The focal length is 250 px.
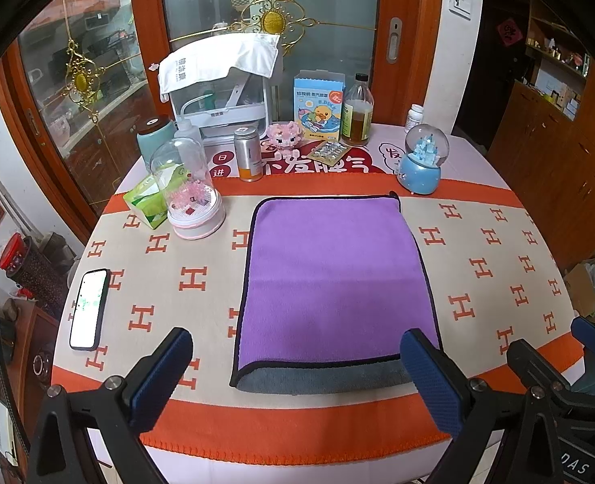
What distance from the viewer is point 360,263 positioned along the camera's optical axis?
0.38 metres

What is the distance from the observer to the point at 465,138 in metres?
2.38

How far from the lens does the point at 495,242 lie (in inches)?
16.61

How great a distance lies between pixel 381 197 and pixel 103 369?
585mm

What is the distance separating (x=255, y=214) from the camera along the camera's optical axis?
0.44m

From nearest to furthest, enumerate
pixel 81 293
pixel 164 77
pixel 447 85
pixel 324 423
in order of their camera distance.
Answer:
1. pixel 324 423
2. pixel 81 293
3. pixel 164 77
4. pixel 447 85

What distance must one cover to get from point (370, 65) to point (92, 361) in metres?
0.99

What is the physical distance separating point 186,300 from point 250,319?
108mm

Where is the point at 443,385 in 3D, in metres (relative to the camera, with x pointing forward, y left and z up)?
(0.065, -0.052, -0.049)

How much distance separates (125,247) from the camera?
408mm

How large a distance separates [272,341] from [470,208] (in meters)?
0.53

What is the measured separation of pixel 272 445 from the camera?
0.22m

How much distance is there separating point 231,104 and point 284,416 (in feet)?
2.10

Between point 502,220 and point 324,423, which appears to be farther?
point 502,220

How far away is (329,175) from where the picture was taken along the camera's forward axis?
530 millimetres

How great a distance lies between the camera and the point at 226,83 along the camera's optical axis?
1.634 ft

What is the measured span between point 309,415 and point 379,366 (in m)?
0.11

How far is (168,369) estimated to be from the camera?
0.260ft

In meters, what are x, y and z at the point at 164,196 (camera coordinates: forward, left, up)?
(0.357, 0.214, 0.077)

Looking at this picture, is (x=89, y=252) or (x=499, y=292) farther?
(x=89, y=252)

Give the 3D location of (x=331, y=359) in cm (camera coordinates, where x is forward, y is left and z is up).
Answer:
(29.1, -4.4, -14.9)

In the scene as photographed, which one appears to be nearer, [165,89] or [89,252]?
[89,252]

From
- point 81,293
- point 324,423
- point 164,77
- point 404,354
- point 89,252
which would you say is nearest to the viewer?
point 404,354
